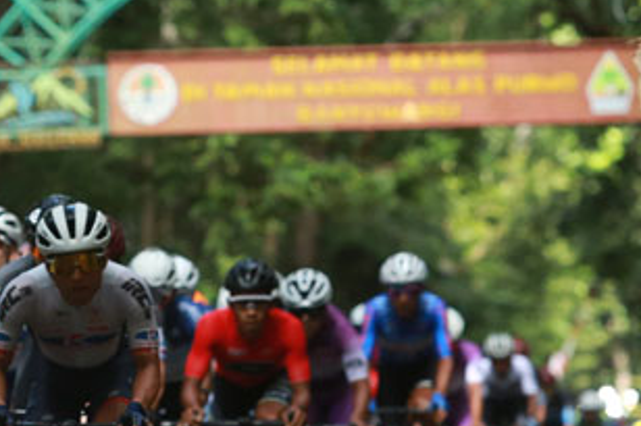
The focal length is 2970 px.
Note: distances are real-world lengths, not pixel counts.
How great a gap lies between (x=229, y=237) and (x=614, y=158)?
5474 mm

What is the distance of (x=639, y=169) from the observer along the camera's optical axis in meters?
38.3

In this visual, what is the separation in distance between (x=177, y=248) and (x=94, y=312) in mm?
29753

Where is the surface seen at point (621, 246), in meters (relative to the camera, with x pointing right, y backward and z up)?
(3.64, -36.20, -0.41)

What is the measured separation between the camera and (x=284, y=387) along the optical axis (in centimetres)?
1618

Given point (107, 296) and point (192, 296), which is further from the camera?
point (192, 296)

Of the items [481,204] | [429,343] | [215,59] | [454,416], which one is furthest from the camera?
[481,204]

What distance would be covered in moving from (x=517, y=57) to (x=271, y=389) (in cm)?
1397

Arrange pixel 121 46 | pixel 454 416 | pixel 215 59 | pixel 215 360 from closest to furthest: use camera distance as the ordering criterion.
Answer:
pixel 215 360
pixel 454 416
pixel 215 59
pixel 121 46

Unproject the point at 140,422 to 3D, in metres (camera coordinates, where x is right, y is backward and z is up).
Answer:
(-0.71, -11.61, -0.82)

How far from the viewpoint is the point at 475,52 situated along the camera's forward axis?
2967 centimetres

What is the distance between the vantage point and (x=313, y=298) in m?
17.7

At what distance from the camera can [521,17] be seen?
42535mm

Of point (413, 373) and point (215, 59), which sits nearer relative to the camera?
point (413, 373)

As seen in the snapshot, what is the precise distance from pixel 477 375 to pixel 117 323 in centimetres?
1293

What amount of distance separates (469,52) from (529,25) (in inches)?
497

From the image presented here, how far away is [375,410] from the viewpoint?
64.0 feet

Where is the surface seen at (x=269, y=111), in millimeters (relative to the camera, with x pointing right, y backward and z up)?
(-511, -29753, 1020)

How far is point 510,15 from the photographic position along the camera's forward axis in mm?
42906

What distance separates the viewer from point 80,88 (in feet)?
97.0

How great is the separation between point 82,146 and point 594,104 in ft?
19.7

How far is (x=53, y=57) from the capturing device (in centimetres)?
2897

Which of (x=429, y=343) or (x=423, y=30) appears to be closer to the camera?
(x=429, y=343)
